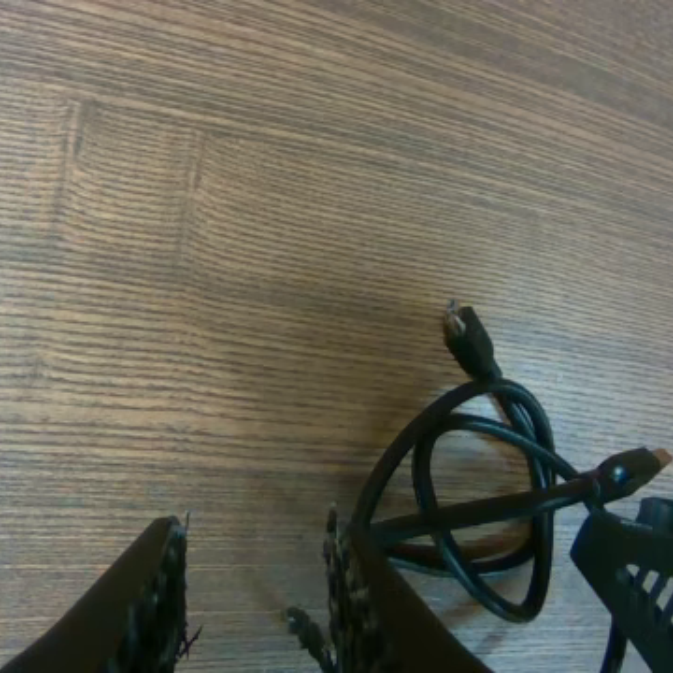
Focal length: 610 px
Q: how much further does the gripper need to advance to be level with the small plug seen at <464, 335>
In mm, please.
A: 126
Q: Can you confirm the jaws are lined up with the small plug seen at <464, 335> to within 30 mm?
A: No
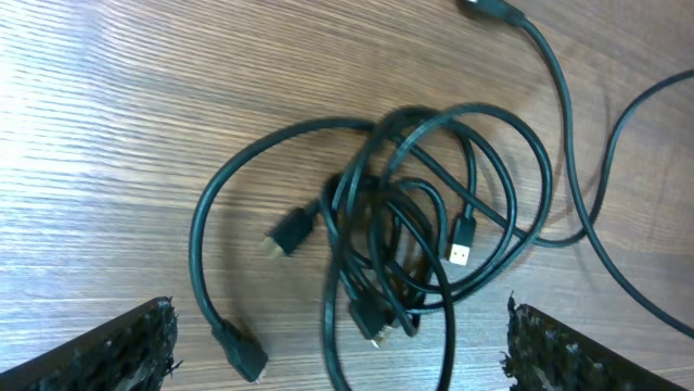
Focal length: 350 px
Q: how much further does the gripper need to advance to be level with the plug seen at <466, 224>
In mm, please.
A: 124
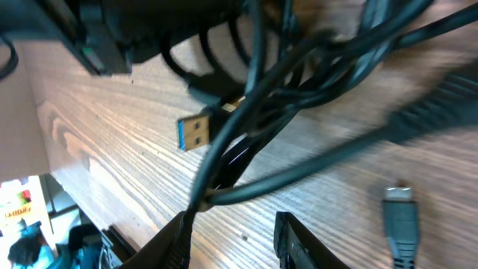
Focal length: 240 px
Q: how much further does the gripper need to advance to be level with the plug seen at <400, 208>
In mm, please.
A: 25
